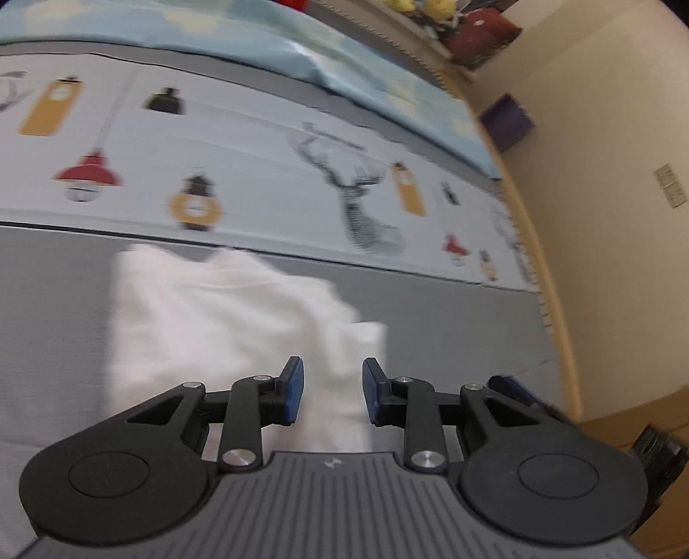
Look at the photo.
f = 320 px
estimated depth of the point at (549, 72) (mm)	1041
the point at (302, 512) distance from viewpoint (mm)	46
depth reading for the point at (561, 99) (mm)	1028
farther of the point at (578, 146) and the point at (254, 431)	point at (578, 146)
